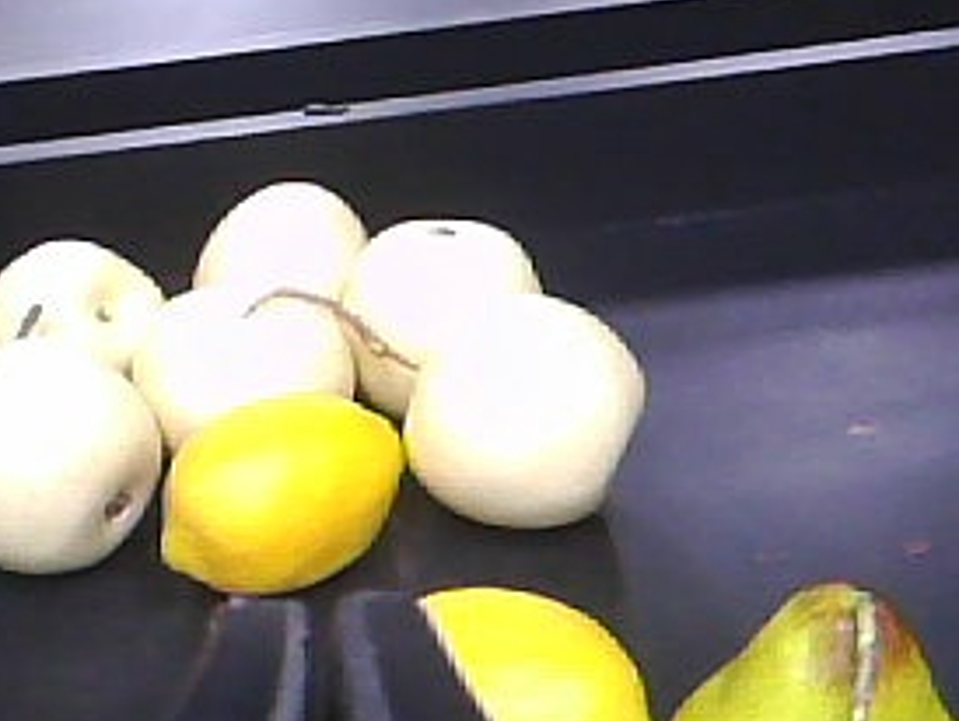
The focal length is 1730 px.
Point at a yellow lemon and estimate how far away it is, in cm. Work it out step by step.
Location: (285, 495)
Edges: (166, 493), (400, 493)
Span in pixels = 400 - 166 = 234 px
Real span ≈ 8.2 cm
Depth = focal length × real span / span in pixels = 1730 × 8.2 / 234 = 60.6 cm
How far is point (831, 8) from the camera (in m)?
0.907
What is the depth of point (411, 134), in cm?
81.6
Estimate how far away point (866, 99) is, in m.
0.814
